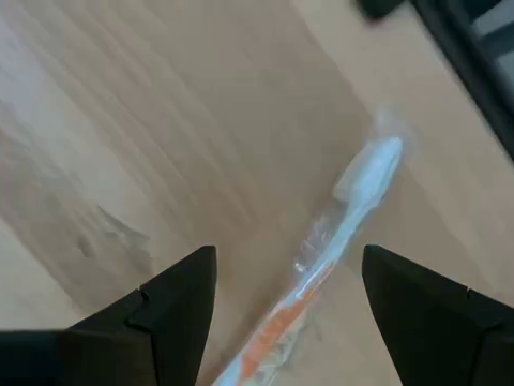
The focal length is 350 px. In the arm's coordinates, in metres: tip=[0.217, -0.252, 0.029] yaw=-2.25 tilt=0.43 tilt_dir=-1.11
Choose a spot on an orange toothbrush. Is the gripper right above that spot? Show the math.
Orange toothbrush: at (338, 231)
Spot straight below the gripper: (267, 247)
Gap right in the picture ≈ 0.028 m
Gap up in the picture ≈ 0.007 m
Picture right, in the arm's axes = (cos(yaw), sin(yaw)) = (cos(-2.25), sin(-2.25)) = (-0.628, -0.778)
Picture up, in the arm's axes = (-sin(yaw), cos(yaw)) = (0.778, -0.628)
Move = gap right · picture right + gap up · picture up = 0.028 · (-0.628, -0.778) + 0.007 · (0.778, -0.628) = (-0.012, -0.026) m
Target = tip + move = (0.217, -0.252) + (-0.012, -0.026) = (0.205, -0.278) m
Distance to move = √((-0.012)² + (-0.026)²) = 0.029 m
Lined up (within 0.02 m)? 0.029 ≥ 0.02, so no
